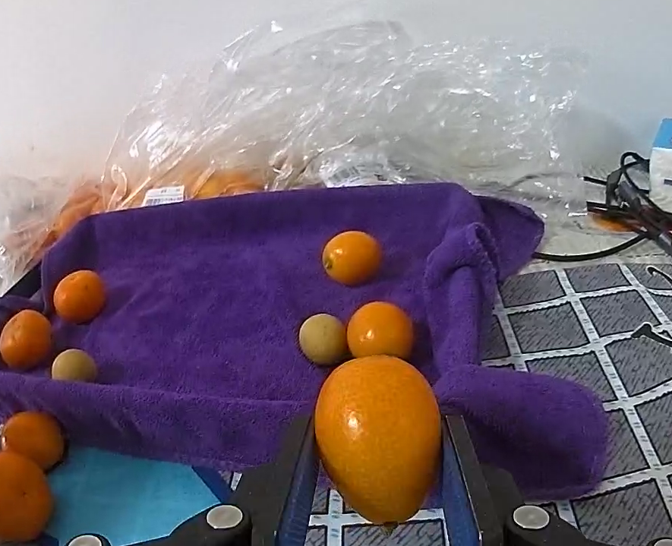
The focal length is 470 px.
1. depth from camera for pixel (55, 310)
Give it in m. Format: JSON
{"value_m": 0.311}
2. Distance of pixel (197, 538) from the lens? Give it in m. Format: JSON
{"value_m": 0.069}
3. What's the depth of pixel (465, 329) in this frame? Give it in m. Format: JSON
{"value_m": 0.187}
